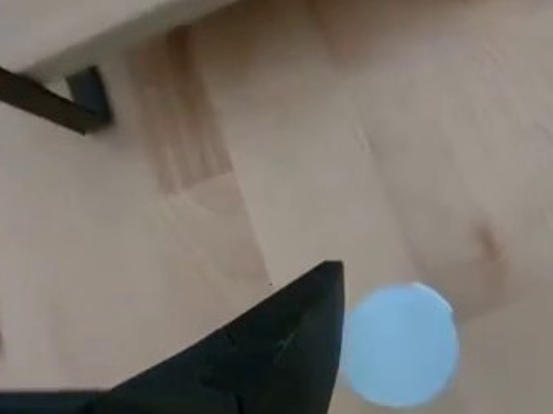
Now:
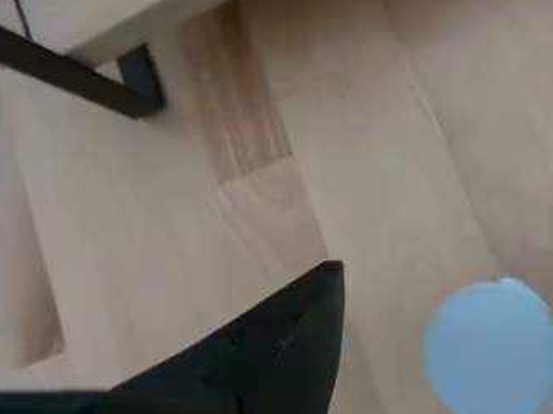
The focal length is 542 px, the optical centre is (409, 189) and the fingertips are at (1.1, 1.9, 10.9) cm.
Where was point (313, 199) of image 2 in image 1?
[250, 211]
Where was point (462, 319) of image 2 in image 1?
[377, 318]
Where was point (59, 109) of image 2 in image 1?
[7, 125]
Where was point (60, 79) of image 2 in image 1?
[11, 96]
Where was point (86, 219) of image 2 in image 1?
[30, 229]
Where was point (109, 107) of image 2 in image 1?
[57, 123]
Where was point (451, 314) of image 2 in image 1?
[368, 314]
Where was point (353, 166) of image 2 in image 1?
[289, 180]
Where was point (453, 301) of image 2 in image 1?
[370, 302]
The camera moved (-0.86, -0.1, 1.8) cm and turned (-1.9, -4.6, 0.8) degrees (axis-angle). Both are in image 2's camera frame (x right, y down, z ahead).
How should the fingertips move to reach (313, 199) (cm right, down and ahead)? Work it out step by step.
Match in image 1: (250, 211)
Lens distortion: small
With the camera's turn undone = (250, 211) rotated by (1.9, 4.6, -0.8) degrees = (297, 195)
Shift in x = 297 - 313 = -16 px
Pixels from centre = 297 - 409 = -112 px
Depth = (focal length * move right - pixels from centre * move ahead) / shift = (542 * (-0.86) - (-112) * 1.8) / (-16) = (-466.12 - (-201.6)) / (-16) = -264.52 / (-16) = 16.5 cm
Right of the camera = (x - centre x) * depth / focal length = (313 - 409) * 16.5 / 542 = -2.9 cm
Down from the camera = (y - centre y) * depth / focal length = (199 - 189) * 16.5 / 542 = 0.3 cm
Offset = (right, down, depth) - fingertips = (-2.9, 0.3, 16.5) - (1.1, 1.9, 10.9) = (-4.0, -1.6, 5.6) cm
Would closing now pinch that exact spot? no
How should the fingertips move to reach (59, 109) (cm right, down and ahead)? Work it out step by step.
Match in image 1: (7, 125)
Lens distortion: small
With the camera's turn undone = (7, 125) rotated by (1.9, 4.6, -0.8) degrees = (68, 116)
Shift in x = 68 - 59 = 9 px, too small to triangulate
Depth ≈ 18.9 cm
Right of the camera ≈ -12.4 cm
Down from the camera ≈ -2.8 cm
Offset = (right, down, depth) - fingertips = (-12.4, -2.8, 18.9) - (1.1, 1.9, 10.9) = (-13.5, -4.7, 8.0) cm
Would closing now pinch that exact spot? no
